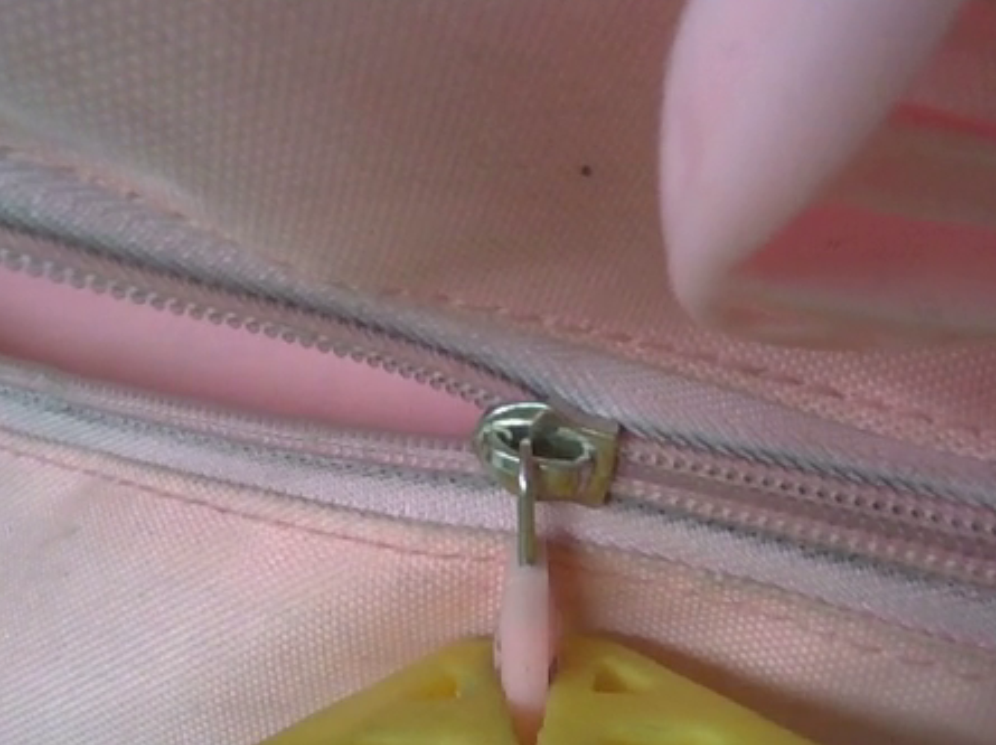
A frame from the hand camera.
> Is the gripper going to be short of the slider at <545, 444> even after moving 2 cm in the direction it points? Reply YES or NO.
NO
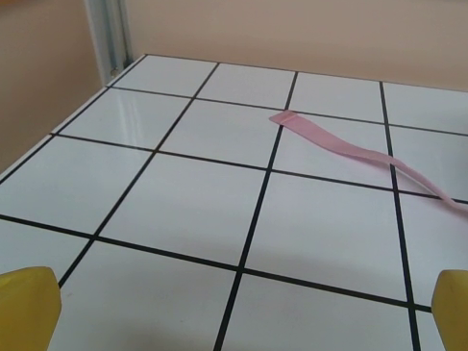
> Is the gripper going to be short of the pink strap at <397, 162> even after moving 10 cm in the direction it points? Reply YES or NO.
YES
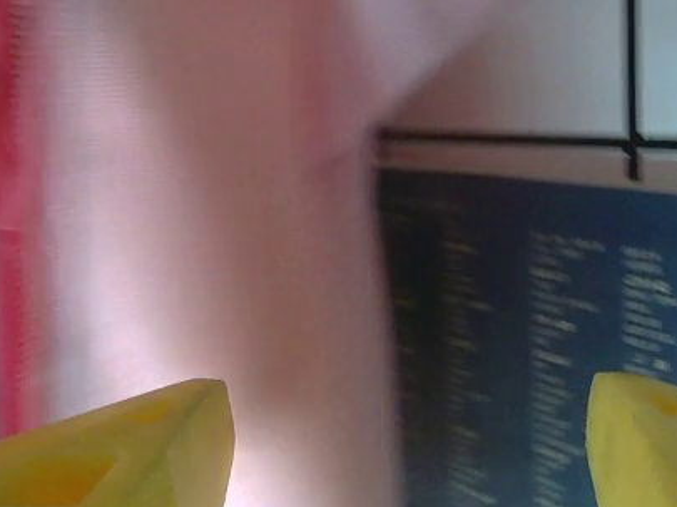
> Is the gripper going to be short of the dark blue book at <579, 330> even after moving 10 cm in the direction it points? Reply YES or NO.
NO
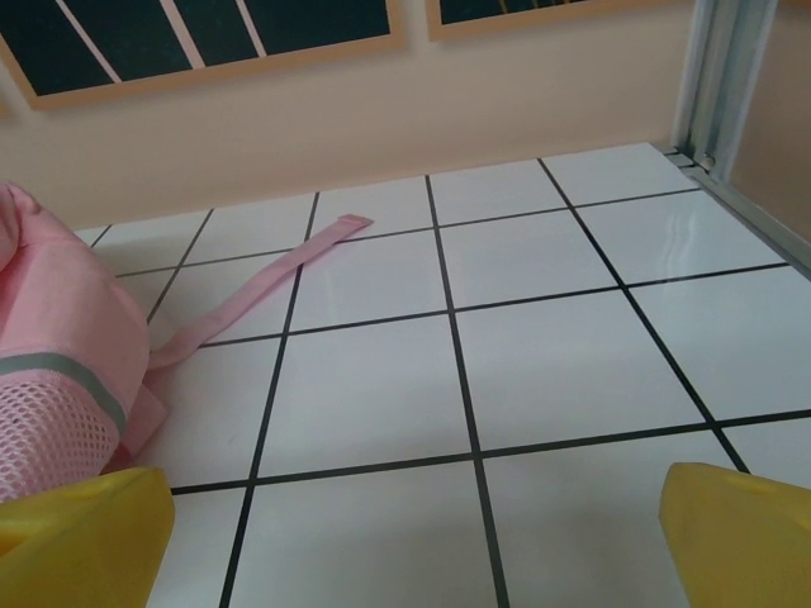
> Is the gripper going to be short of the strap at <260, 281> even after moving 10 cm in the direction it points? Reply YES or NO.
YES
